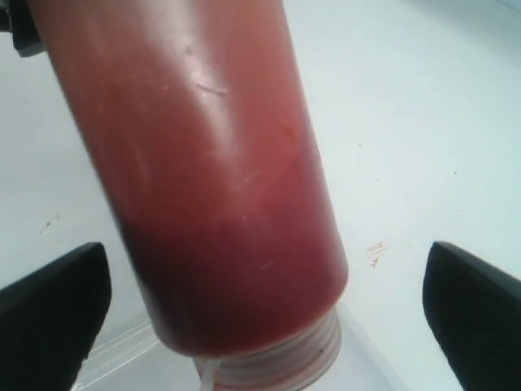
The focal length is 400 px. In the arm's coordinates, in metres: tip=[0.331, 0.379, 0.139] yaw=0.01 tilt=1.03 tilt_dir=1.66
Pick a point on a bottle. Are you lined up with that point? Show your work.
Bottle: at (212, 179)
Spot straight below the gripper: (265, 292)
Error right in the image: about -0.007 m
Error up in the image: about 0.006 m
Image right, in the arm's axes = (cos(yaw), sin(yaw)) = (cos(0.01), sin(0.01)) = (1.000, 0.010)
Image up, in the arm's axes = (-sin(yaw), cos(yaw)) = (-0.010, 1.000)
Move = error right * image right + error up * image up = -0.007 * (1.000, 0.010) + 0.006 * (-0.010, 1.000) = (-0.007, 0.006) m
Goal = tip + move = (0.331, 0.379) + (-0.007, 0.006) = (0.324, 0.385) m
Distance to move = sqrt((-0.007)^2 + 0.006^2) = 0.009 m
Lined up (within 0.02 m)? 0.009 < 0.02, so yes
